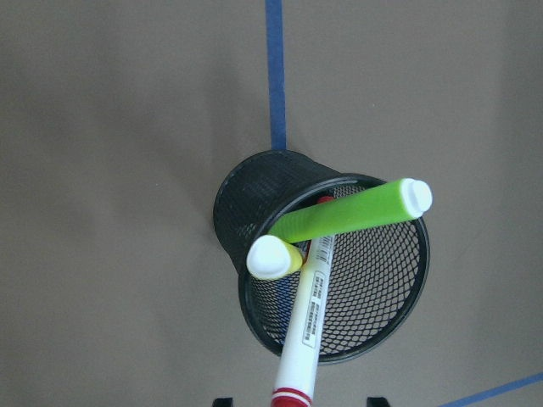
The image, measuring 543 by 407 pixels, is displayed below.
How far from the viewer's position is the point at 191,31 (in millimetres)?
215

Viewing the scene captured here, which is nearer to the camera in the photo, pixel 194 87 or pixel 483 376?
pixel 194 87

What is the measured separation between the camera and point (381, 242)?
0.218 meters

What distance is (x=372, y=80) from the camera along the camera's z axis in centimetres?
25.4

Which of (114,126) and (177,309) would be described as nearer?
(114,126)

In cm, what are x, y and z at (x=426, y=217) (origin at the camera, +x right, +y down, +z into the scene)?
(11.7, 0.9, 29.7)

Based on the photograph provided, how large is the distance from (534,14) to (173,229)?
0.289m

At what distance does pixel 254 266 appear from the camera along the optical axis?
145 mm

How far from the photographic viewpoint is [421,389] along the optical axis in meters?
0.347

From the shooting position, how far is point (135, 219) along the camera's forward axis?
234 millimetres

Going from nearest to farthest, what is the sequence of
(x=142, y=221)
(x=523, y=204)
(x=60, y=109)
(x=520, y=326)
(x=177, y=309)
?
(x=60, y=109), (x=142, y=221), (x=177, y=309), (x=523, y=204), (x=520, y=326)

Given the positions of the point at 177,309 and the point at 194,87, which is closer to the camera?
the point at 194,87

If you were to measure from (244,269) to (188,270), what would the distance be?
0.328ft

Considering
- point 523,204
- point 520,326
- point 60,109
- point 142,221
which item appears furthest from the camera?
point 520,326

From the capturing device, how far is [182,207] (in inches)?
9.48

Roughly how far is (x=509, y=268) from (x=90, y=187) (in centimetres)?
33.3

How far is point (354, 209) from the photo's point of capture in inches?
5.87

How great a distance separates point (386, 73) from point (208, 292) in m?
0.185

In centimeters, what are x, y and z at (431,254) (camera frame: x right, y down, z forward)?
(12.5, 3.9, 30.8)

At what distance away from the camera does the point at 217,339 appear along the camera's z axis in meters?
0.274

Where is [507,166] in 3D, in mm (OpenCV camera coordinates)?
(184, -30, 306)

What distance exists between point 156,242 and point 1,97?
11.1cm

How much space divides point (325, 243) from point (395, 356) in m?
0.198
